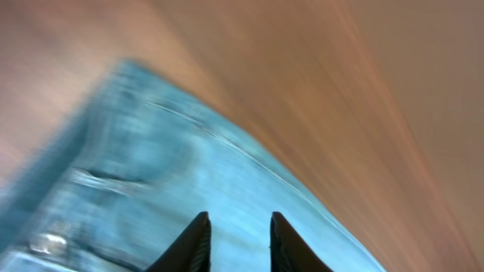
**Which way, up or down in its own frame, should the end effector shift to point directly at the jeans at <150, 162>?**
Shift down.

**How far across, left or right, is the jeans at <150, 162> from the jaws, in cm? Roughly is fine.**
10 centimetres left, more or less.

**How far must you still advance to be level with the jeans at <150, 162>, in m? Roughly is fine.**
0.16 metres along the approach axis.

